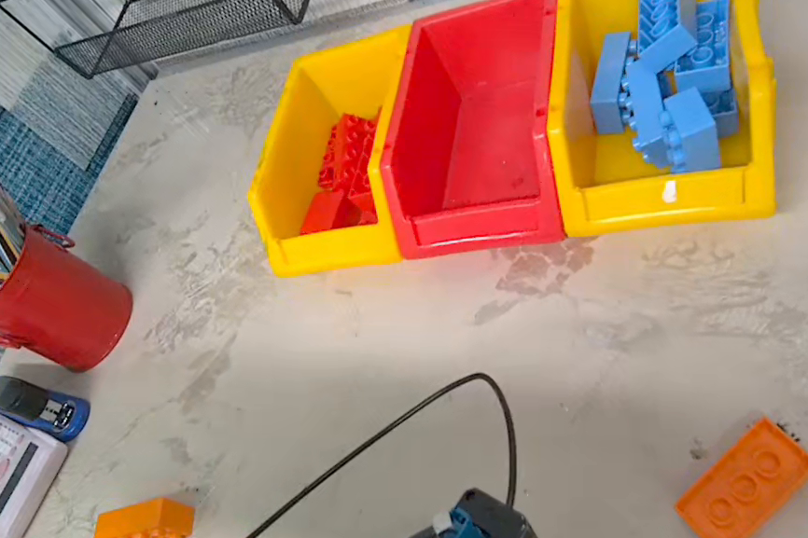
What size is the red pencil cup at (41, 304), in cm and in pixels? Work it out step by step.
Real size ≈ 10.9 cm
Opposite edges: (5, 280), (110, 349)
Apparent size = sqrt((110 - 5)^2 + (349 - 280)^2) = 126 px
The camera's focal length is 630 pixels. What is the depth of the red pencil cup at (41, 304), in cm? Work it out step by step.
Distance = focal length * real size / apparent size = 630 * 10.9 / 126 = 54.5 cm
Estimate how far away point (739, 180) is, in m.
0.359
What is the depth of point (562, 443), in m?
0.377
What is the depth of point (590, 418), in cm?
37.7
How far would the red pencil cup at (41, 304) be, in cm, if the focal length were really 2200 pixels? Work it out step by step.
Distance = focal length * real size / apparent size = 2200 * 10.9 / 126 = 190.3 cm
